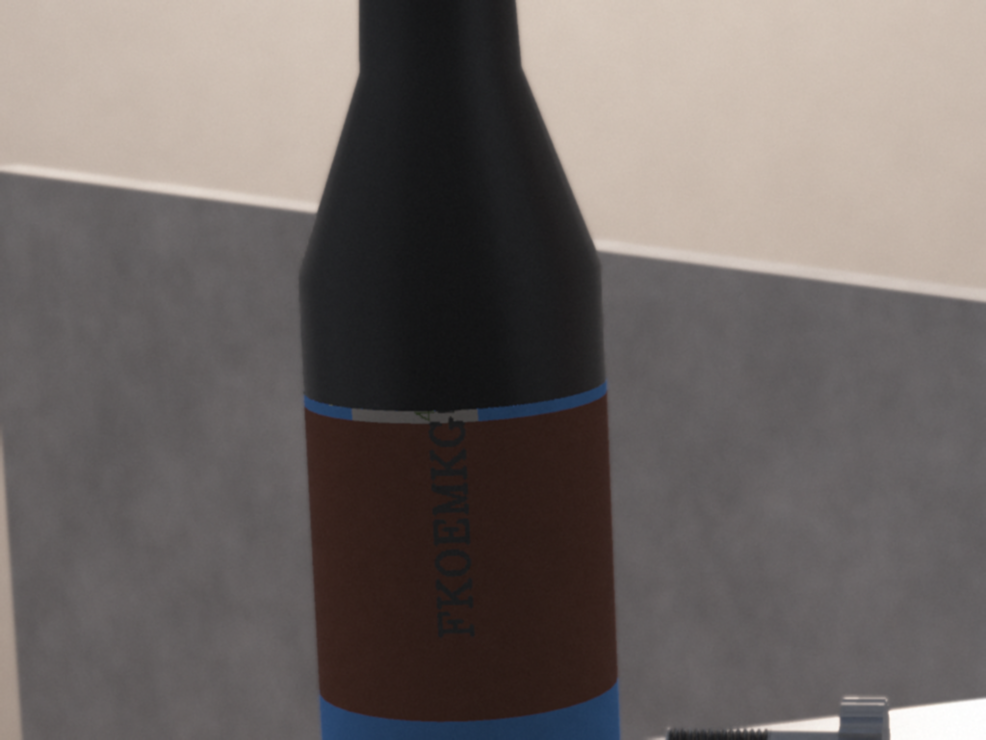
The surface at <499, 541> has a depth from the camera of 64.9 centimeters.
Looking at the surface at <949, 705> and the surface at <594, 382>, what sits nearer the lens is the surface at <594, 382>.
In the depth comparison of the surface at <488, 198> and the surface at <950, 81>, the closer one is the surface at <488, 198>.
